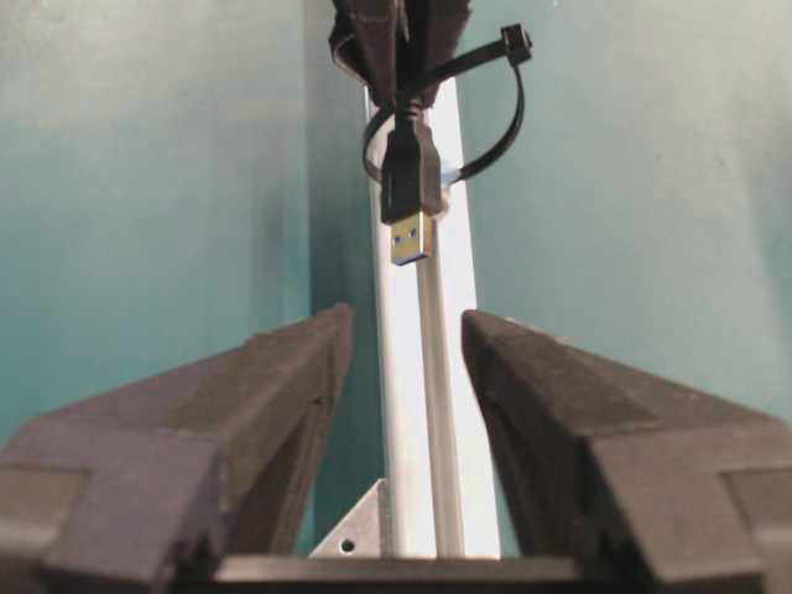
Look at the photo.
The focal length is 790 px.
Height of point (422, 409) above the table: 2.5cm.
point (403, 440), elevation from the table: 2.6cm.
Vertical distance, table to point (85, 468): 18.8cm.
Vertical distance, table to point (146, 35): 0.0cm.
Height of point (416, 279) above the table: 2.4cm.
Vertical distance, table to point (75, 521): 19.2cm.
